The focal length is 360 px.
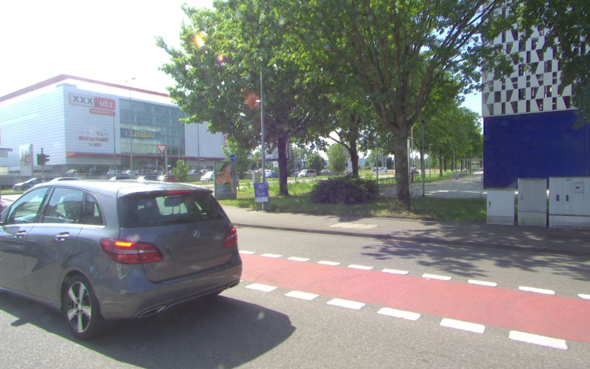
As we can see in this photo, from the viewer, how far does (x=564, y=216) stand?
10160 millimetres

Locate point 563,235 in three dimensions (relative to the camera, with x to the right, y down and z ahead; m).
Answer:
(7.30, 1.33, 9.47)

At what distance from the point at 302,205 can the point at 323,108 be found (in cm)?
550

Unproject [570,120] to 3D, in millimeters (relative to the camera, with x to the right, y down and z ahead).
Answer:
(17056, -3839, 21540)

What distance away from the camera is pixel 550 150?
22.2 meters

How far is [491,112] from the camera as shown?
28.0 metres

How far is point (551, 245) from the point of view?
8336mm

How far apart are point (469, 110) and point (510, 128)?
3795 cm

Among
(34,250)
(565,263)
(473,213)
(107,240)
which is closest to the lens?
(107,240)

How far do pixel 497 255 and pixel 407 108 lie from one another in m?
7.30

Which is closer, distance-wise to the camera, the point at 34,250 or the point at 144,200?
the point at 144,200

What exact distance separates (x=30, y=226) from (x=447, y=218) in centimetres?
1158

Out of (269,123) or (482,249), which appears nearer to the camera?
(482,249)

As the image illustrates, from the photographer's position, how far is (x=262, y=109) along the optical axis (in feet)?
58.6

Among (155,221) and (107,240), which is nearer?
(107,240)

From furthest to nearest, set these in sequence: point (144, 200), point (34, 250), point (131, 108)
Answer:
point (131, 108), point (34, 250), point (144, 200)

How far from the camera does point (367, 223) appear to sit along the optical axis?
12493 mm

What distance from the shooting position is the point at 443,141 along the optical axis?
161ft

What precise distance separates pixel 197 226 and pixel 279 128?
56.1 ft

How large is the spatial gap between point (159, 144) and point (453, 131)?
42.4m

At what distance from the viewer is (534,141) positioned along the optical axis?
22.7 m

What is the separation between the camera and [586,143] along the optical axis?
69.2ft

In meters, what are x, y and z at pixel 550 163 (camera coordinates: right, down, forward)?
(16.27, -1.32, 22.22)
